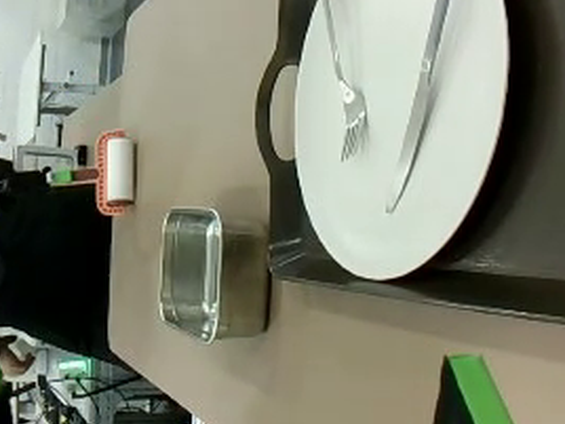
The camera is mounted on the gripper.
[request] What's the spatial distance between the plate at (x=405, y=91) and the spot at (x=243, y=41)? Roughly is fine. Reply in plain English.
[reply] It comes to 14 inches.
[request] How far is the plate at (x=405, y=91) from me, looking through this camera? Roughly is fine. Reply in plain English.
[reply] Roughly 20 inches.
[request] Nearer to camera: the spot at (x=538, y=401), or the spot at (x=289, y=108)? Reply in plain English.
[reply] Should be the spot at (x=538, y=401).
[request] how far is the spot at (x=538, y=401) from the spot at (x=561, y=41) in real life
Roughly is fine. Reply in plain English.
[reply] roughly 8 inches
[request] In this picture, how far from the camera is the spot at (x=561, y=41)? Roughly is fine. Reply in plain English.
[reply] I'd say 15 inches.
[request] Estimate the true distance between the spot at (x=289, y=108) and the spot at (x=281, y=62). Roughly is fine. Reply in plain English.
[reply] About 2 inches.
